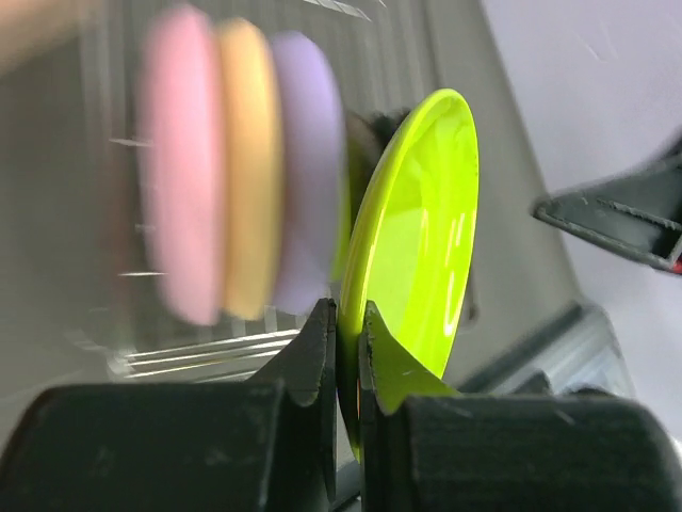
the spot at column 483, row 385 vs the spot at column 388, row 245 nearer camera: The spot at column 388, row 245.
the spot at column 305, row 301 depth estimate: 26.6 centimetres.
the spot at column 333, row 220 z-depth: 23.2 centimetres.
closest between the spot at column 651, row 168 and the spot at column 100, row 43: The spot at column 651, row 168.
